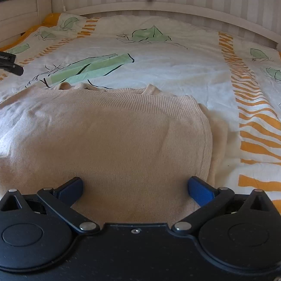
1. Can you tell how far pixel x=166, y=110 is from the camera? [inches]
about 8.0 inches
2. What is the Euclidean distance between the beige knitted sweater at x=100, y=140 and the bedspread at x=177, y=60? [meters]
about 0.368 meters
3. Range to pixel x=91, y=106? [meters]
about 0.206 meters
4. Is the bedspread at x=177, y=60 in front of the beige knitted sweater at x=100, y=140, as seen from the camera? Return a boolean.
false
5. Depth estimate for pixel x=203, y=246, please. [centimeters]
about 4.3 centimeters
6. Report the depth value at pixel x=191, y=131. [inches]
about 6.8 inches
